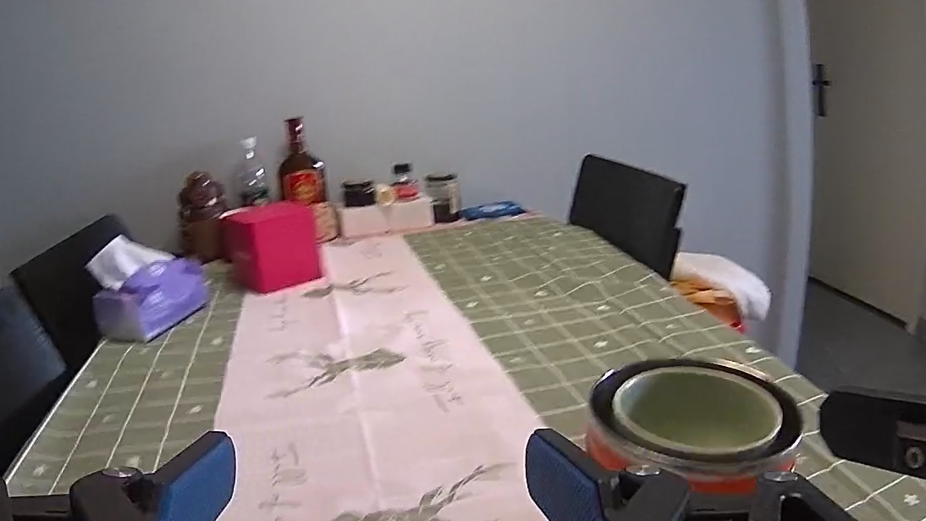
Prompt: If I poke the red box at <271, 243> on its left side, will it slide toward the centre of the photo? Return JSON.
Response: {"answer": "yes"}

Prompt: For the shortest reach from an image edge to the purple tissue box at <162, 293>, should the arm enter from the left or right edge? Return JSON.
Response: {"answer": "left"}

Prompt: Would panning the wrist camera slightly left bring the red box at <271, 243> nearer the image centre? Return JSON.
Response: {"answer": "yes"}

